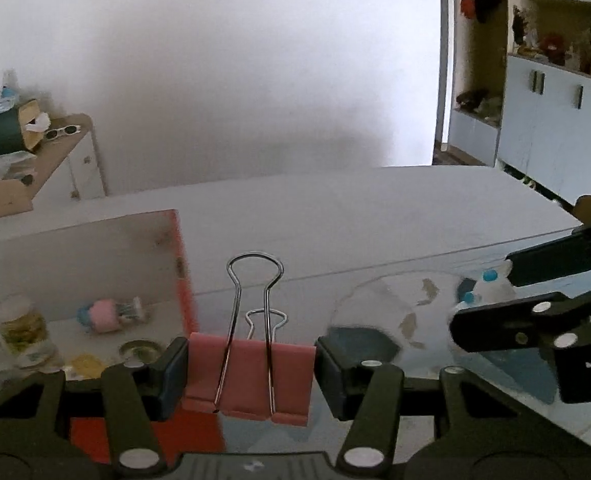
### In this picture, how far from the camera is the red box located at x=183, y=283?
253 millimetres.

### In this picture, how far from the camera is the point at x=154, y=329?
352 millimetres.

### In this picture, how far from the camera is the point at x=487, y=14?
2414 millimetres.

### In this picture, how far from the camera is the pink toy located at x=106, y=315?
333 millimetres.

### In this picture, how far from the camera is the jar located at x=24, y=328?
249 millimetres.

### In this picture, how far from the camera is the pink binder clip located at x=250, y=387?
138 millimetres.

